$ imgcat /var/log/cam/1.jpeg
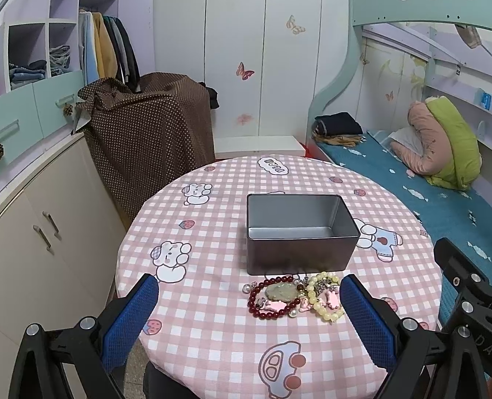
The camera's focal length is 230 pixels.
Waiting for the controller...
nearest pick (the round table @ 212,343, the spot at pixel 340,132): round table @ 212,343
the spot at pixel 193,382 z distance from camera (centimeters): 17
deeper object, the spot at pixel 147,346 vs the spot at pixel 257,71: spot at pixel 257,71
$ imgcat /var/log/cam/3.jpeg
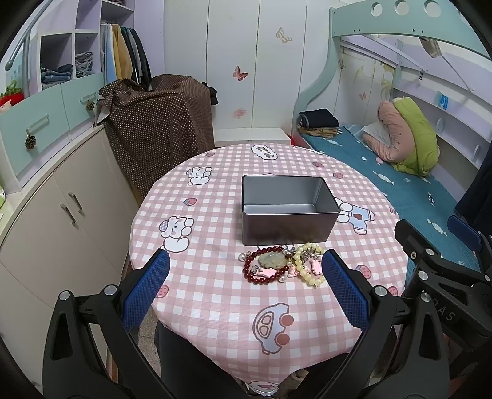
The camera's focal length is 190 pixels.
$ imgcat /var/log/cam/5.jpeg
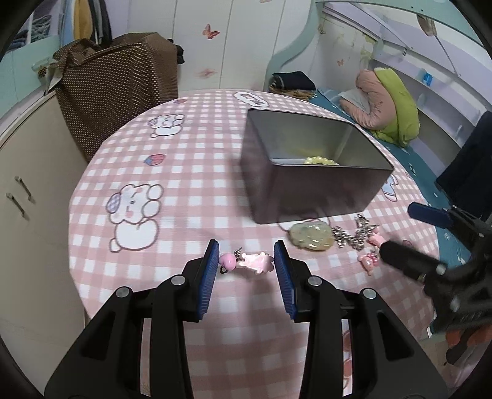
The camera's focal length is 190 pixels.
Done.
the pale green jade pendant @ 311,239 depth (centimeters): 16
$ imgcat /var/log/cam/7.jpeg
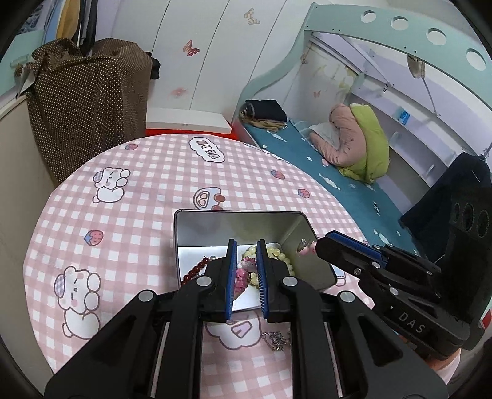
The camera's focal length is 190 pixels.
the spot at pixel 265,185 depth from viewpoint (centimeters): 35
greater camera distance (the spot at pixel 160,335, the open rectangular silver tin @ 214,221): open rectangular silver tin @ 214,221
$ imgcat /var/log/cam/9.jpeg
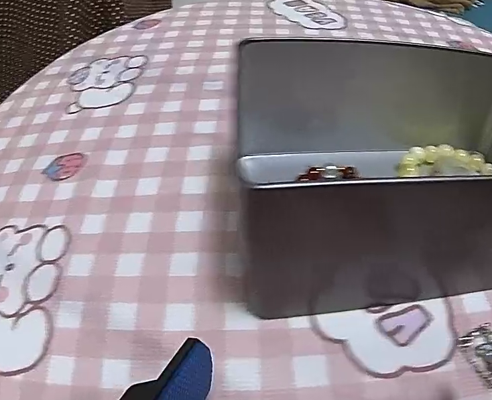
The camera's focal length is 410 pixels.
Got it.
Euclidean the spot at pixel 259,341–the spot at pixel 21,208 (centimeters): 15
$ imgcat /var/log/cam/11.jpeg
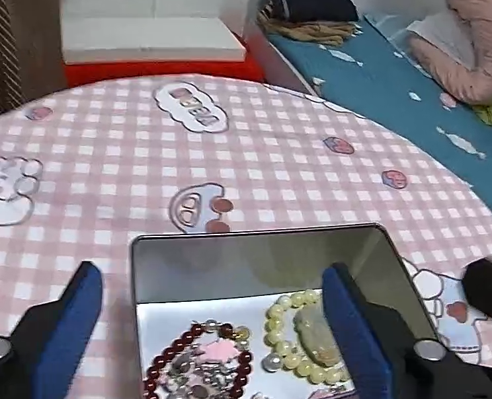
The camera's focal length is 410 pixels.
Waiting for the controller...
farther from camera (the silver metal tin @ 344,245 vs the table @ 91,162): table
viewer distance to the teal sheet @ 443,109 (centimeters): 120
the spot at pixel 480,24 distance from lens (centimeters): 117
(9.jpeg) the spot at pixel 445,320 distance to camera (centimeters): 15
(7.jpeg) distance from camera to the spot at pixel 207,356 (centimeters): 13
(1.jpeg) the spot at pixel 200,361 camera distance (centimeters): 19
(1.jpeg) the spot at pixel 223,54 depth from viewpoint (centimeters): 130
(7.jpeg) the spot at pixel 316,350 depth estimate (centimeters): 4
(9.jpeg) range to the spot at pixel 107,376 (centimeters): 14
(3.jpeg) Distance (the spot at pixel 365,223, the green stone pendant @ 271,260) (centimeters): 21
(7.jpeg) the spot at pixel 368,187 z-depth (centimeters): 133
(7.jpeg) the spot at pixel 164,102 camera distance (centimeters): 121
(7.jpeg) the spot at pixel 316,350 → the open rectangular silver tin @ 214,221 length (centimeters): 15
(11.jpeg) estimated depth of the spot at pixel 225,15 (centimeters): 148
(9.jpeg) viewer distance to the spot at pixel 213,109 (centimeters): 25
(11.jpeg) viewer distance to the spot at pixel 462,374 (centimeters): 7
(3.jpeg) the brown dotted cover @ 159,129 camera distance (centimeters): 79
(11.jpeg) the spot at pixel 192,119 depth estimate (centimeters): 39
